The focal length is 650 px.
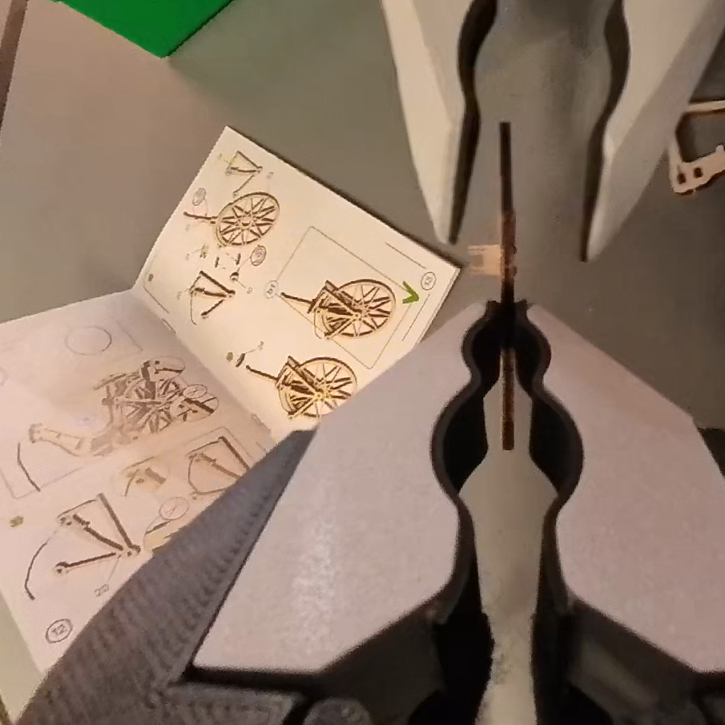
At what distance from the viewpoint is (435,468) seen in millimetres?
89

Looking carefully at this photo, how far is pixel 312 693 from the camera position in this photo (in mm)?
65

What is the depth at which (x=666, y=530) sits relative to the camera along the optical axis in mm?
72

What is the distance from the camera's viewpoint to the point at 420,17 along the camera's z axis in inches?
4.91

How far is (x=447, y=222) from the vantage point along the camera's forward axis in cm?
13.7

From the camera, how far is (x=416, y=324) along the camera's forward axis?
0.218m

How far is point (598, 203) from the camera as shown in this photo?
12.5 cm

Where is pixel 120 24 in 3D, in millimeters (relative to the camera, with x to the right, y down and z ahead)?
(-107, -163, 352)

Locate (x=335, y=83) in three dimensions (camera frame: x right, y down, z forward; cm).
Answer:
(-0.5, -11.5, 27.9)

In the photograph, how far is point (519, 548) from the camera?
0.569 ft

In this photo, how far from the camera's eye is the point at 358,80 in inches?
10.62

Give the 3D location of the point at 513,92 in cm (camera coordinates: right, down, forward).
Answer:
(5.4, -9.2, 21.4)
